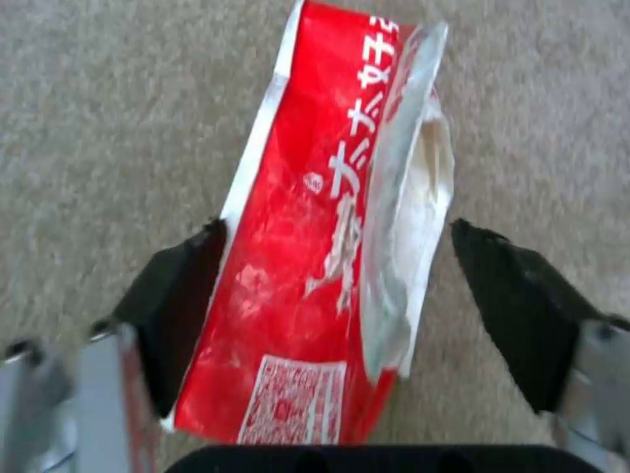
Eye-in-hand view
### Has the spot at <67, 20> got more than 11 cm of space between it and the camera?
Yes

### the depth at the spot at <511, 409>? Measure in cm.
Approx. 13.1 cm

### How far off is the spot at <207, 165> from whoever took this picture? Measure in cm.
Approx. 14.7 cm

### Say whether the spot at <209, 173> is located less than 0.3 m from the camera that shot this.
Yes

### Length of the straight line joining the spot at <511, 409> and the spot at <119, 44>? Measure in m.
Approx. 0.222 m

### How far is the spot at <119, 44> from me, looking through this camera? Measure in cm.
Approx. 15.9 cm

